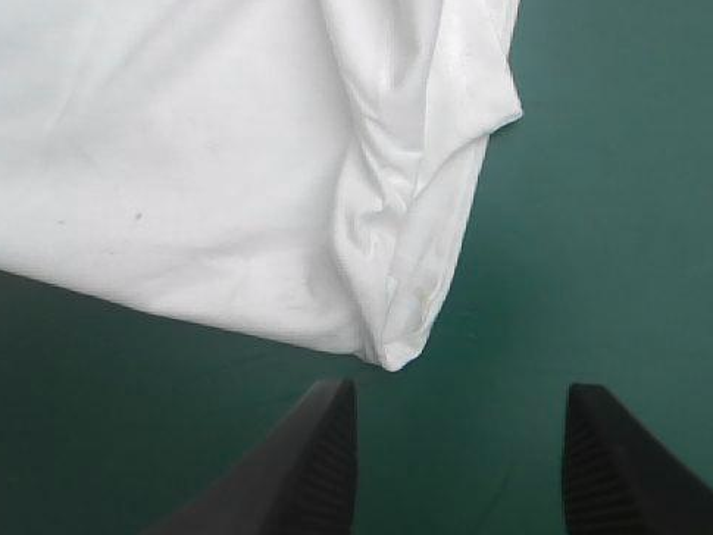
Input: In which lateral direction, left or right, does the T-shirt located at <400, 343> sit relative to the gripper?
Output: left
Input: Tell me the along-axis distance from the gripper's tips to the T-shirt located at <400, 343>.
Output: 13.5 cm
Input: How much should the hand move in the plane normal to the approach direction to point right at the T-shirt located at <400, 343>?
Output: left by 2.1 cm; down by 5.6 cm
